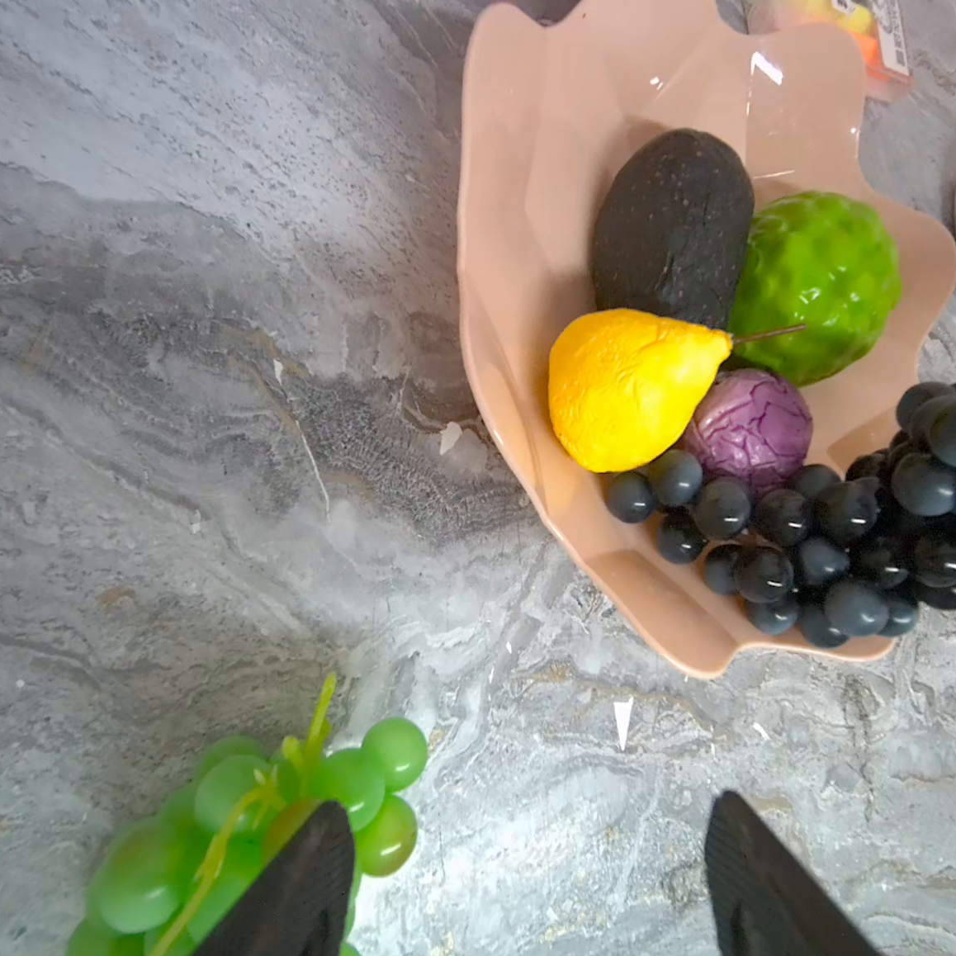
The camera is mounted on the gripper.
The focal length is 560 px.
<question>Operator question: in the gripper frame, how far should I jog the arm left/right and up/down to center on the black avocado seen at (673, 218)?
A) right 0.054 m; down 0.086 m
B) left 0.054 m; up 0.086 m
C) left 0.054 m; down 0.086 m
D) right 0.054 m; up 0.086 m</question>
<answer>D</answer>
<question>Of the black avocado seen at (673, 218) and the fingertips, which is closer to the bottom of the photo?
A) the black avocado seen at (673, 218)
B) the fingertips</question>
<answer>B</answer>
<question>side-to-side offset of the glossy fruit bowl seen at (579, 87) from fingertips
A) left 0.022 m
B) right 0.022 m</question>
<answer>B</answer>
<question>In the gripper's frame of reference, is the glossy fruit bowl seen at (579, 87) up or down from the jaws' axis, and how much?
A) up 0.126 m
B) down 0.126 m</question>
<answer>A</answer>
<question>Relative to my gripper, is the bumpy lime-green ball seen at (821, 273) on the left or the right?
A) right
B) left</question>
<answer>A</answer>
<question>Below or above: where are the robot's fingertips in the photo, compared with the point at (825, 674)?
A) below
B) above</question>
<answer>A</answer>
